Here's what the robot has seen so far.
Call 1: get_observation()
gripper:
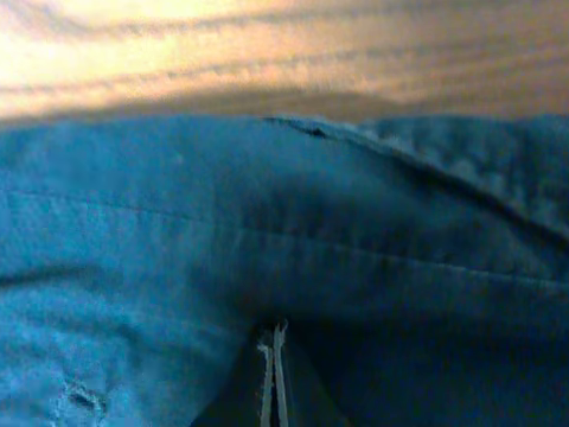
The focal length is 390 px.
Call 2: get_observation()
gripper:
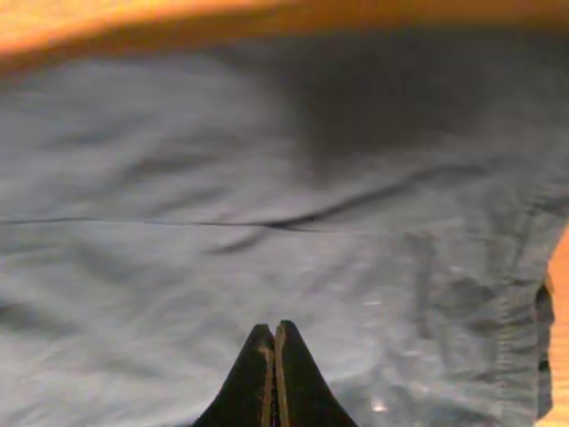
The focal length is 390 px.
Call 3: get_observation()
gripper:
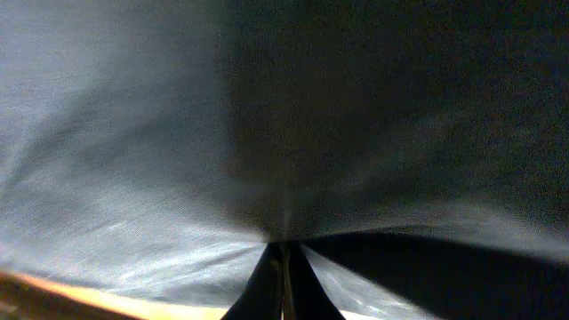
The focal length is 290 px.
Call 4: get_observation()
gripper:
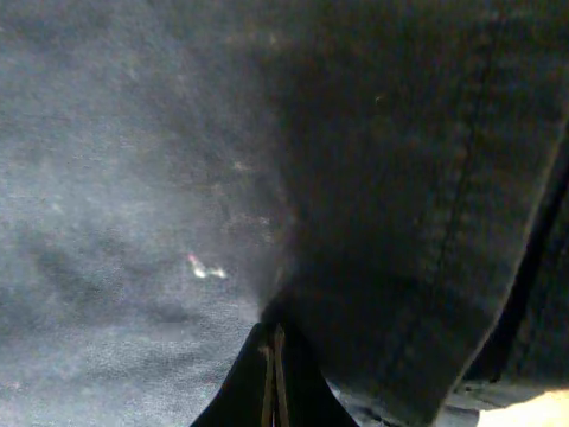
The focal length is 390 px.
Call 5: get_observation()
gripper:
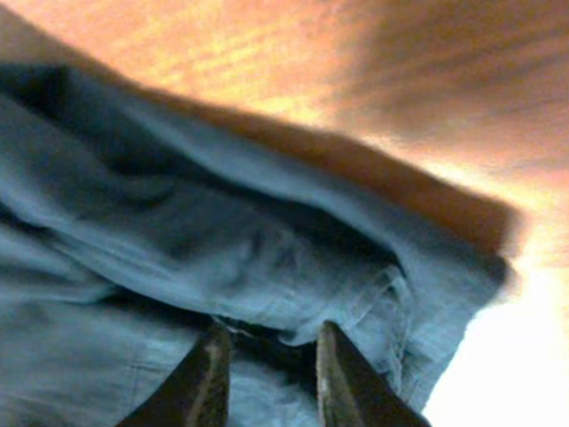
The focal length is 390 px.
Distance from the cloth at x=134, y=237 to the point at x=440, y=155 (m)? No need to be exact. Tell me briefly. ~0.12 metres
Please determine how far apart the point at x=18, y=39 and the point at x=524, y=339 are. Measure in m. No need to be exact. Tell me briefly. Estimated: 0.24 metres.
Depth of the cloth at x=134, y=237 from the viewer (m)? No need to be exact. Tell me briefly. Close to 0.15 metres.
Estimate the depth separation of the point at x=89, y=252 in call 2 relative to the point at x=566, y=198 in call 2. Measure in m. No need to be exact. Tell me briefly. Looks like 0.05 metres.
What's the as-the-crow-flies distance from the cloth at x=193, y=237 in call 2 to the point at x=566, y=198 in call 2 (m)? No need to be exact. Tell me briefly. Roughly 0.15 metres in a straight line.
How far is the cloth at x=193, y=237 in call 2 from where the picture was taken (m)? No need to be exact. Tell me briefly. The camera is 0.18 metres from the cloth at x=193, y=237 in call 2.
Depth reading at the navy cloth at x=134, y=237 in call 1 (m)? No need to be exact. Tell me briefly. Around 0.12 metres.
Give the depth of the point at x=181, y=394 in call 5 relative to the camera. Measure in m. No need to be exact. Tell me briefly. About 0.06 metres.
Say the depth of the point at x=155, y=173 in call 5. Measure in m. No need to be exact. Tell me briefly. Maybe 0.15 metres.
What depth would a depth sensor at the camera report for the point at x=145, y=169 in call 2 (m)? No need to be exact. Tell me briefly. Estimated at 0.17 metres.
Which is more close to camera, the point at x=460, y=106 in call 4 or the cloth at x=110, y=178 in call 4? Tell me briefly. The point at x=460, y=106 in call 4 sits closer.
